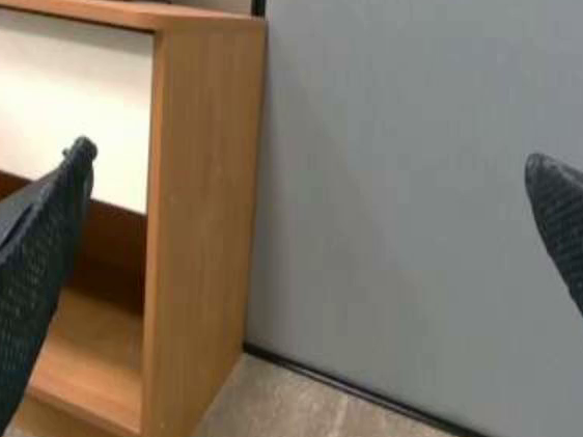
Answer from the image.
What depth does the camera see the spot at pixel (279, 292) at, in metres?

0.845 m

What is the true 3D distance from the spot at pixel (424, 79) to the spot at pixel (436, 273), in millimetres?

214 mm

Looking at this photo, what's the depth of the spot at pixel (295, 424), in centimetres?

75.9 cm

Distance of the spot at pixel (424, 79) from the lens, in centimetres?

70.3 cm

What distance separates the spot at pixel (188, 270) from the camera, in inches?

24.5 in

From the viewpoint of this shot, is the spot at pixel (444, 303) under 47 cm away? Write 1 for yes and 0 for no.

0

